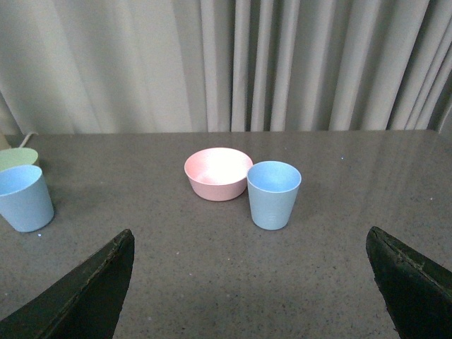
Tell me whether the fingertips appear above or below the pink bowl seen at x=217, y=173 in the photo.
In the photo, the fingertips are below the pink bowl seen at x=217, y=173.
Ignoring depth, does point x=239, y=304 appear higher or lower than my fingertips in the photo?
Point x=239, y=304 is lower in the photo.
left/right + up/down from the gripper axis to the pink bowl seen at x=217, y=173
It's 2.5 cm to the left and 20.5 cm down in the gripper's frame.
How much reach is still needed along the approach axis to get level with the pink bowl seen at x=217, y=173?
It's 39.6 cm.
